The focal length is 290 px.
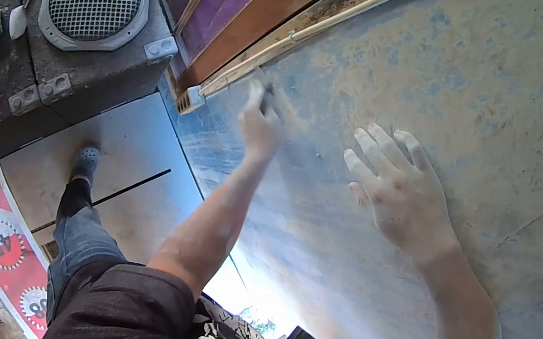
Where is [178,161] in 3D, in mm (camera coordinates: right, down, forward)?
(-442, -33, 1342)

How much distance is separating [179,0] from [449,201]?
2.951 ft

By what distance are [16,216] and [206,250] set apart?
3.762 feet

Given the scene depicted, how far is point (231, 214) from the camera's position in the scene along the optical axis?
0.429m

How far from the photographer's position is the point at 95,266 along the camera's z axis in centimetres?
44.0

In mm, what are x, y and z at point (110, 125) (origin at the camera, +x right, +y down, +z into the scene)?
(-719, -186, 1155)

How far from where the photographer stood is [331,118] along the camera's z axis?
1.401 feet

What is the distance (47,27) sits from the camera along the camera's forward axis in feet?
1.741

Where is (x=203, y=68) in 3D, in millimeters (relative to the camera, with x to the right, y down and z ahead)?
(-185, -273, 744)

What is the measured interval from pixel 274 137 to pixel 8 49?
757mm

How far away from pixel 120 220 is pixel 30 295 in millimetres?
627

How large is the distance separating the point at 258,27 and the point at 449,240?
0.446m

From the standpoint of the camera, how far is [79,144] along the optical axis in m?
1.074

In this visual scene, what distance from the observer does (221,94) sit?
71.4cm

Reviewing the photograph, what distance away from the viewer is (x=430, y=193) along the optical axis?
0.291 m

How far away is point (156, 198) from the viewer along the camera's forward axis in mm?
1351

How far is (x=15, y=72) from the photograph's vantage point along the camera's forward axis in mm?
514
